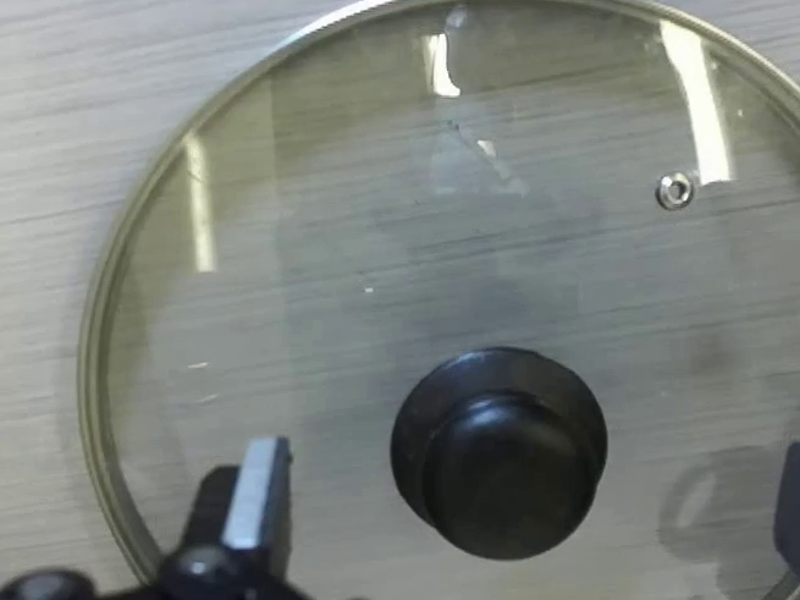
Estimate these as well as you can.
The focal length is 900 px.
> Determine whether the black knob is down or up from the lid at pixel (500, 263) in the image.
Down.
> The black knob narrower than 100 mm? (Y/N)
Y.
